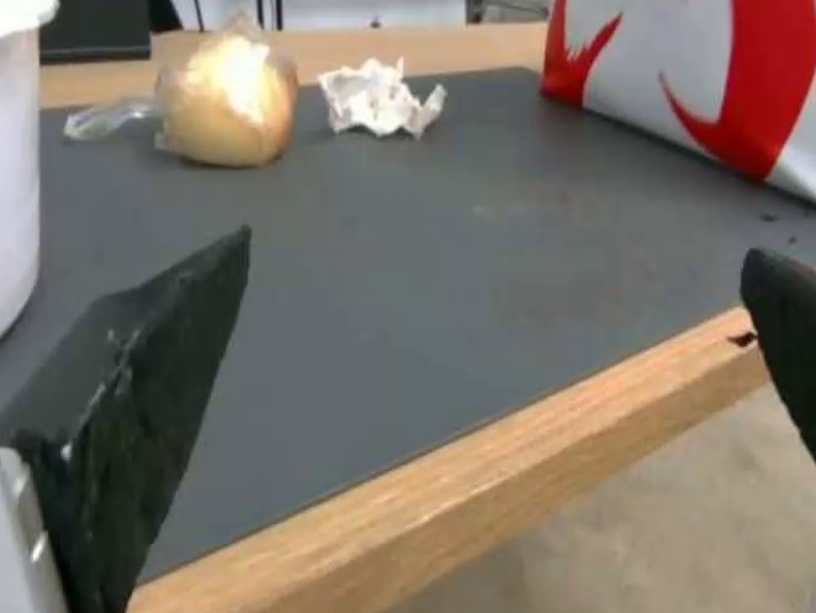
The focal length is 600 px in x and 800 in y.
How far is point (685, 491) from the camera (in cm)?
138.2
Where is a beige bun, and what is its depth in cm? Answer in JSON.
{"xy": [232, 99], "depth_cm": 36.7}
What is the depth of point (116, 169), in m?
0.365
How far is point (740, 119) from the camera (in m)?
0.412
